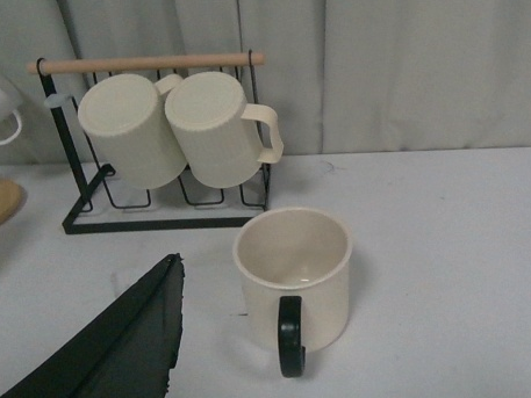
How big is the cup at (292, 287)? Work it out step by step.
Physical size ≈ 13.2 cm
Edges: (292, 208), (292, 376)
Size in the image = 376 − 208 = 168 px
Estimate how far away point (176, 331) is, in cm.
9.0
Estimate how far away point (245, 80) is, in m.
0.494
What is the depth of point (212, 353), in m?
0.371
